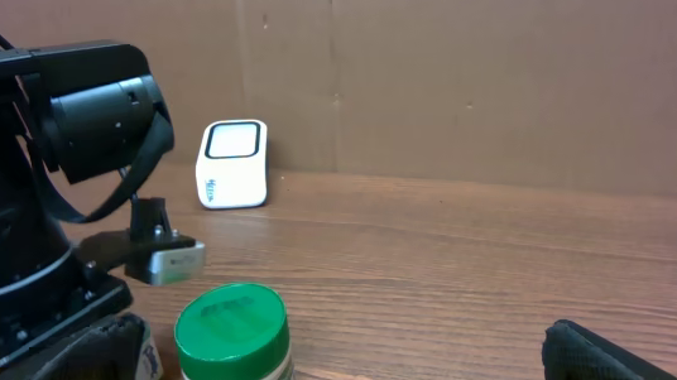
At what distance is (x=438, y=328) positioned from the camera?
34.6 centimetres

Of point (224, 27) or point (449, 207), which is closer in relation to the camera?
point (449, 207)

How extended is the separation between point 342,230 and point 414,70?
0.248 m

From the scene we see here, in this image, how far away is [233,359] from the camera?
0.724 ft

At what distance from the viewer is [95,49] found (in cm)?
20.4

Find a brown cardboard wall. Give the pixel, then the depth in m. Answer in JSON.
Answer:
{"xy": [479, 65], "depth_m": 0.542}

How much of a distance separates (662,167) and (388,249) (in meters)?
0.399

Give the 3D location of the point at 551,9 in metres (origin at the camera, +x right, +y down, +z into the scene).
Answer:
(0.263, -0.223, 0.494)

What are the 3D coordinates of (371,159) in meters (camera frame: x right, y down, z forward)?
(0.053, -0.047, 0.638)

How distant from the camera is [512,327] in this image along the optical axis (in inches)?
13.51

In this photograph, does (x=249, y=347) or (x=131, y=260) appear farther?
(x=131, y=260)

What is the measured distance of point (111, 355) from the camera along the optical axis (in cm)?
8.8

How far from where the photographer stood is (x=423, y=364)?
1.031 feet

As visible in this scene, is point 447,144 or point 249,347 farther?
point 447,144

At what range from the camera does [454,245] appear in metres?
0.459

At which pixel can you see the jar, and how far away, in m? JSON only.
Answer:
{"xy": [233, 347], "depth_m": 0.227}

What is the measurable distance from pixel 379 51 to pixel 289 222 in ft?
0.877

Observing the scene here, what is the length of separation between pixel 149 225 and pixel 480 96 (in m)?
0.451

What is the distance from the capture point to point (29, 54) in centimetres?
18.9

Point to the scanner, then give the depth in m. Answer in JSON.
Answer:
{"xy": [235, 163], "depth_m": 0.539}
